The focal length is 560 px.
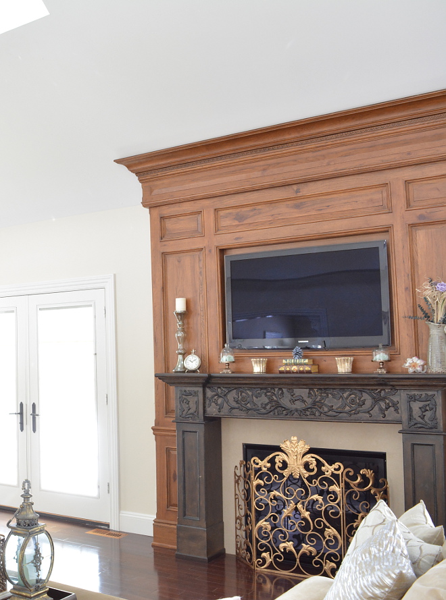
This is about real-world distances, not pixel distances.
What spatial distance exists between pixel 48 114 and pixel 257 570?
3.49 meters

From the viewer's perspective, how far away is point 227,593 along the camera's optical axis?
135 inches

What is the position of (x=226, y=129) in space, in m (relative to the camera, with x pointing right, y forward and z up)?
(0.02, 3.95, 1.20)

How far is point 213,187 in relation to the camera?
420cm

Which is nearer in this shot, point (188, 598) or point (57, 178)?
point (188, 598)

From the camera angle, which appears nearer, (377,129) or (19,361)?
(377,129)

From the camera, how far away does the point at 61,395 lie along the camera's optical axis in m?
5.30

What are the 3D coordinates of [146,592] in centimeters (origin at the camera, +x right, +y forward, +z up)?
(-48, 351, -183)

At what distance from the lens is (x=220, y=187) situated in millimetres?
4172

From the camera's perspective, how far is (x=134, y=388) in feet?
16.0

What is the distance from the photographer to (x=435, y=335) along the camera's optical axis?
3.30m

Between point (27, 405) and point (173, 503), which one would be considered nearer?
point (173, 503)

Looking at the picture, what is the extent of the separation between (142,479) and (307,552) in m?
1.69

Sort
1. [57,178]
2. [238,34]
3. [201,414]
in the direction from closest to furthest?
[238,34], [201,414], [57,178]

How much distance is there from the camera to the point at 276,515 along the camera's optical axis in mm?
3814

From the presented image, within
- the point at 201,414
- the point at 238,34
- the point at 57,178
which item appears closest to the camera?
the point at 238,34

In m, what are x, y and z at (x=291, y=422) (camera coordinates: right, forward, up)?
(0.48, 3.94, -0.86)

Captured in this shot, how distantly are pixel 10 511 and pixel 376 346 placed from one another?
404 centimetres

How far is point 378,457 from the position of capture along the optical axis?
144 inches

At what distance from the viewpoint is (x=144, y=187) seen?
4.52 metres

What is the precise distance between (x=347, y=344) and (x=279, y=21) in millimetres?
1969

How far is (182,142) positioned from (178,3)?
48.2 inches

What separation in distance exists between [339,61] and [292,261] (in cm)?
131
